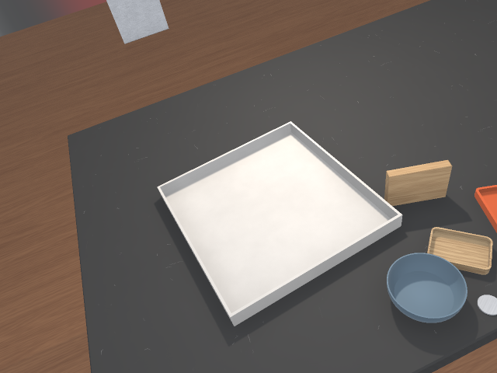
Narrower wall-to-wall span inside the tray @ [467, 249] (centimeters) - 4.7 centimetres
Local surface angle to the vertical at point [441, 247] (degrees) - 90 deg
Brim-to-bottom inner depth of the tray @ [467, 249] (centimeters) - 0.9 centimetres
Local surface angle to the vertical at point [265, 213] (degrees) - 90 deg
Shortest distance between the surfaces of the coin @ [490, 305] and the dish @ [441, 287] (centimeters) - 2.0 centimetres
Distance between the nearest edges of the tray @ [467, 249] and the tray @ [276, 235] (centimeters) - 3.9 centimetres
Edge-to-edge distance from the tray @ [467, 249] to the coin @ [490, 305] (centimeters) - 2.8 centimetres
